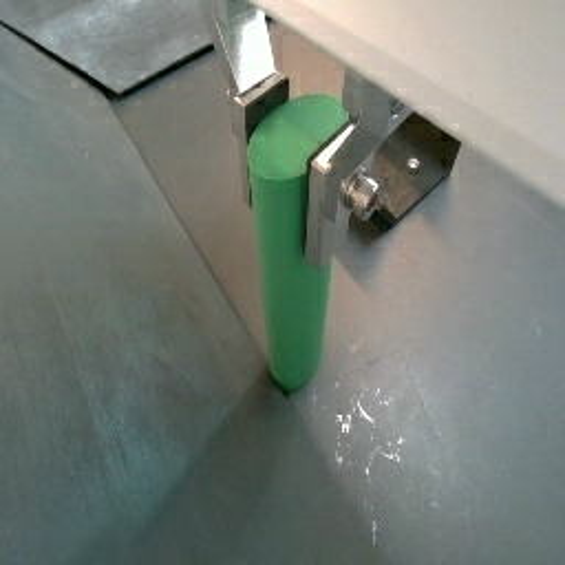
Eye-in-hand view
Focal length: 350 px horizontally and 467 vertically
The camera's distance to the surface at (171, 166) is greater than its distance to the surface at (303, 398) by 10.6 centimetres.
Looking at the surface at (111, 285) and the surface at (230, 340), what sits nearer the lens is the surface at (111, 285).
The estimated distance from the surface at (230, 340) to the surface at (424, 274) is 15.9 centimetres.
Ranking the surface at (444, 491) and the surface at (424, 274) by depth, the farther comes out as the surface at (424, 274).
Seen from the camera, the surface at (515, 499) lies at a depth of 20.4 centimetres.
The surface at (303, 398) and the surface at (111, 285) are 13.4 centimetres apart.
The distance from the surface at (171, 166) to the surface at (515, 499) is 33.9 centimetres.
